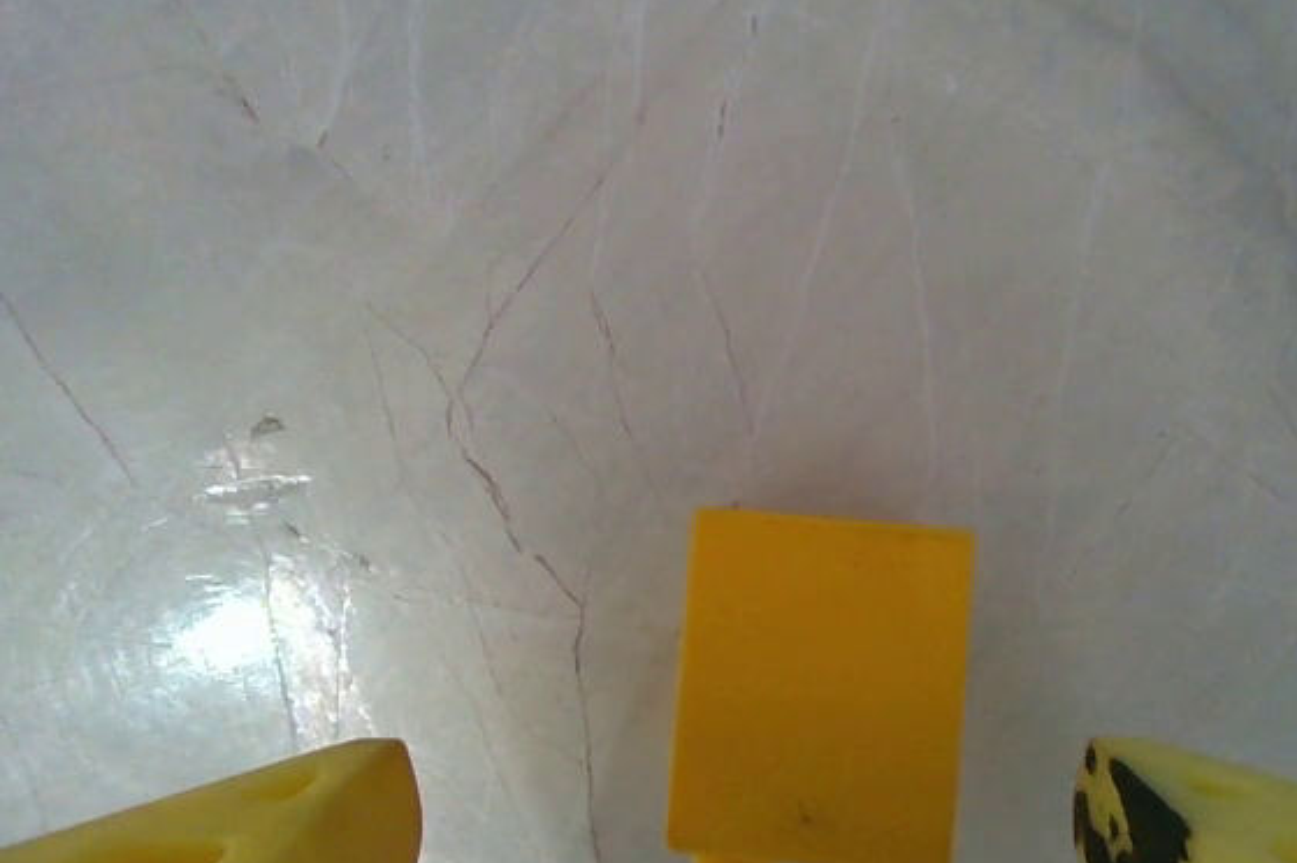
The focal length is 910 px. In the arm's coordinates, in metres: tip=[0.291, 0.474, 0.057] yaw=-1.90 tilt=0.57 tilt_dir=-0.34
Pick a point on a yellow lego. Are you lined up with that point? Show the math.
Yellow lego: pixel (820, 697)
Going straight down, the gripper lands at: (745, 769)
Error right in the image ≈ 0.009 m
Error up in the image ≈ 0.008 m
Image right, in the arm's axes = (cos(yaw), sin(yaw)) = (cos(-1.90), sin(-1.90)) = (-0.323, -0.946)
Image up, in the arm's axes = (-sin(yaw), cos(yaw)) = (0.946, -0.323)
Move = error right · image right + error up · image up = 0.009 · (-0.323, -0.946) + 0.008 · (0.946, -0.323) = (0.005, -0.011) m
Goal = tip + move = (0.291, 0.474) + (0.005, -0.011) = (0.296, 0.463) m
Length of the move = √(0.005² + (-0.011)²) = 0.012 m
Lined up (within 0.02 m)? 0.012 < 0.02, so yes
